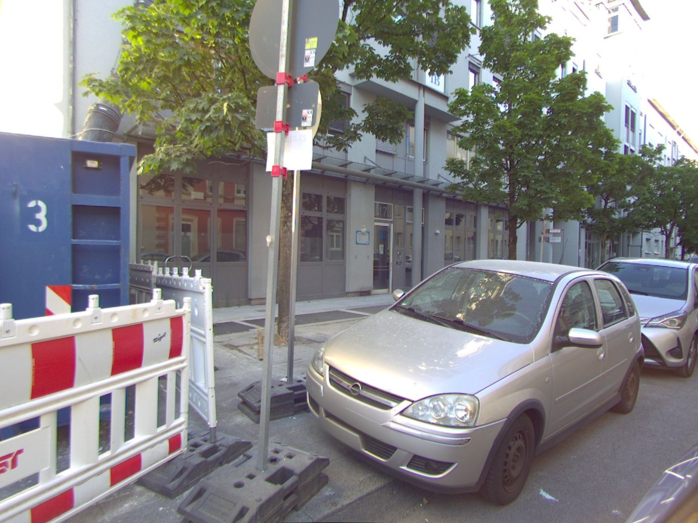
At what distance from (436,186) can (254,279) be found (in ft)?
22.5

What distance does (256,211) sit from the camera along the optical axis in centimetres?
1065

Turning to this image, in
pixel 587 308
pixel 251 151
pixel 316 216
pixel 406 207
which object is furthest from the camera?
pixel 406 207

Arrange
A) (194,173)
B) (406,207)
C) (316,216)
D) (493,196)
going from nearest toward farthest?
(194,173), (493,196), (316,216), (406,207)

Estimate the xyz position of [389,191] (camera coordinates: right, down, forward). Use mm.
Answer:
(1348, -2261, 14507)

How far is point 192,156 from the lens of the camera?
9.63m

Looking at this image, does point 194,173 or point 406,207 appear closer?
point 194,173

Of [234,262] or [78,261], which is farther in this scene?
[234,262]

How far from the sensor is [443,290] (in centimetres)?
388

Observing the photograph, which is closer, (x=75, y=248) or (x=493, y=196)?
(x=75, y=248)

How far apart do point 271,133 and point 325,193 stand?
1007 cm

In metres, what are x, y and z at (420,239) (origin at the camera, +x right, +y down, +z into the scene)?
(2.34, -0.70, 14.27)

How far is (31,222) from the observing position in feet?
9.11

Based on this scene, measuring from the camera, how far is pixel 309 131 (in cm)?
237

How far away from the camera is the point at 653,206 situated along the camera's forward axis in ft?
88.7

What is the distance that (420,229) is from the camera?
562 inches

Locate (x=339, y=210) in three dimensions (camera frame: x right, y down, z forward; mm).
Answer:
(-312, -1538, 13444)

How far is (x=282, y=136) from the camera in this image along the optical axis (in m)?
2.38

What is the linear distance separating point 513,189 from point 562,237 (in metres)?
19.0

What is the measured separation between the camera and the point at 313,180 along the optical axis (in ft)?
39.8

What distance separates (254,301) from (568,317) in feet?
25.4

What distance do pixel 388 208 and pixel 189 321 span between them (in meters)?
10.9

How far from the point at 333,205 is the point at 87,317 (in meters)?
10.9
